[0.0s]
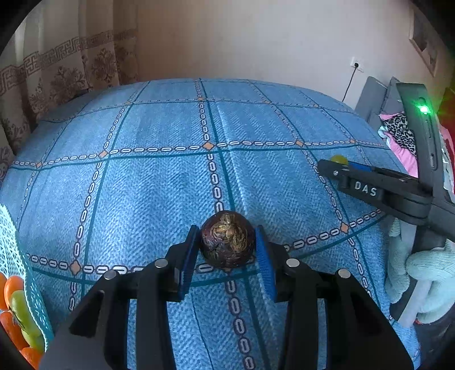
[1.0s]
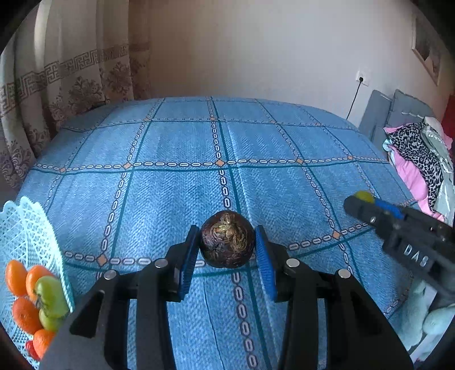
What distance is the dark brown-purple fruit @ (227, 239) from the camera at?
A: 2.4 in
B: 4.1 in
B
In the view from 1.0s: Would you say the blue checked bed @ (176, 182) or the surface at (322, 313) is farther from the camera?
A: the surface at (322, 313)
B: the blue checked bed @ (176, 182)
B
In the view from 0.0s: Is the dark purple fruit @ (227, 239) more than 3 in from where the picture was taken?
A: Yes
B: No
A
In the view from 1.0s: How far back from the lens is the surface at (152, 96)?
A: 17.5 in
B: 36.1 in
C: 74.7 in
B
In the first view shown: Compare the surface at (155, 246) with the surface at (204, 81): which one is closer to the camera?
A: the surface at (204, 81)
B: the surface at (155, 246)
B
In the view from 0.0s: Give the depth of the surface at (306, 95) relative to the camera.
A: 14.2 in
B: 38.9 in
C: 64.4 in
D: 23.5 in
A
